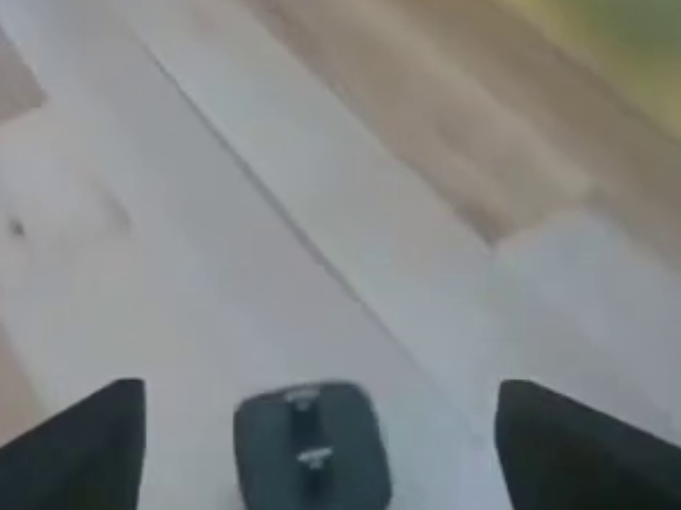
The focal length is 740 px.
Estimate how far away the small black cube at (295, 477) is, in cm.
15.7
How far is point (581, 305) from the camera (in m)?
0.218
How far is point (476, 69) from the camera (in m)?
0.272
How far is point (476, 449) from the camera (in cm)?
19.7
